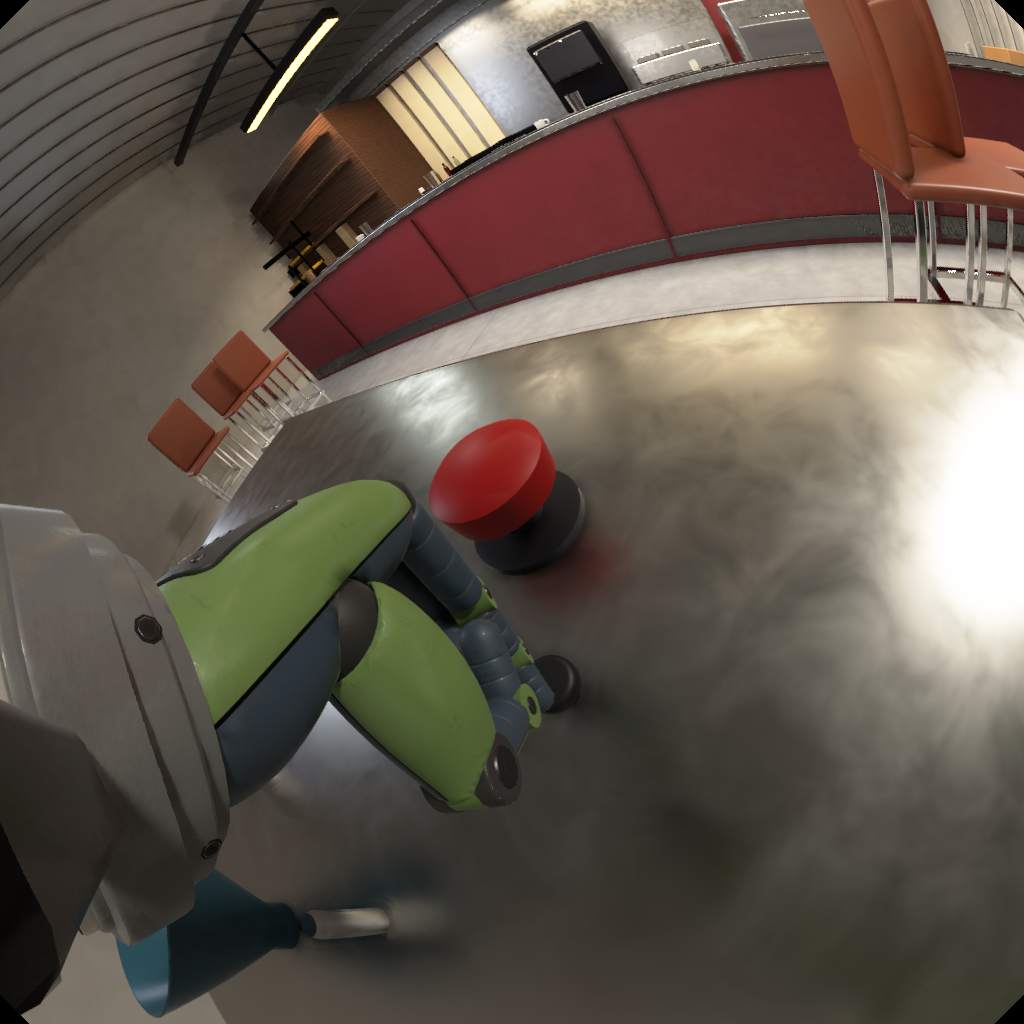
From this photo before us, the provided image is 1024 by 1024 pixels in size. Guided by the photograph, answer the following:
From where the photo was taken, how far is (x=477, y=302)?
2.97 metres

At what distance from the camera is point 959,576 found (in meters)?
0.13

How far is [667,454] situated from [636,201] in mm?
2370

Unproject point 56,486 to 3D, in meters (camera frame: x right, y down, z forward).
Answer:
(-6.130, -0.343, 3.315)

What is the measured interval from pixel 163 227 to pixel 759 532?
26.108 ft

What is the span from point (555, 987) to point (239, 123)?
31.879 ft

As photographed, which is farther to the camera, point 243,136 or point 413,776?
point 243,136

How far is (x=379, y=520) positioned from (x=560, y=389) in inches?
13.32

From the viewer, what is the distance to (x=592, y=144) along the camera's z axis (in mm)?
1635

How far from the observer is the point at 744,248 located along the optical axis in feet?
5.88

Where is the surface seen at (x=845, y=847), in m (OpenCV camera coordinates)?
(0.144, 0.145, 0.100)

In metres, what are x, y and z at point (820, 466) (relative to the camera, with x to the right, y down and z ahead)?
(0.191, -0.028, 0.214)

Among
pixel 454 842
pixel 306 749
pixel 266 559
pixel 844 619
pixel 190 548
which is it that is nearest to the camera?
pixel 266 559

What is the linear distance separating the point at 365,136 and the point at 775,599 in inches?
248.23

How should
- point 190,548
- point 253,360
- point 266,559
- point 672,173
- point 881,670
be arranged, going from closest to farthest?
1. point 266,559
2. point 881,670
3. point 672,173
4. point 253,360
5. point 190,548

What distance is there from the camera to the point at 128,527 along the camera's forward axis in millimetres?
4244

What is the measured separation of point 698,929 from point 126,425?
6938mm

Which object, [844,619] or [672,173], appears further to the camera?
[672,173]

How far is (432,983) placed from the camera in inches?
5.23

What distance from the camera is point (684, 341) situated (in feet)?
1.15

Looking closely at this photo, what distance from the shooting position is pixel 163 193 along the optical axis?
3.67 m

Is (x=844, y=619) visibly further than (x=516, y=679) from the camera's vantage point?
Yes

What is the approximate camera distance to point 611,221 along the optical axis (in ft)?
6.64
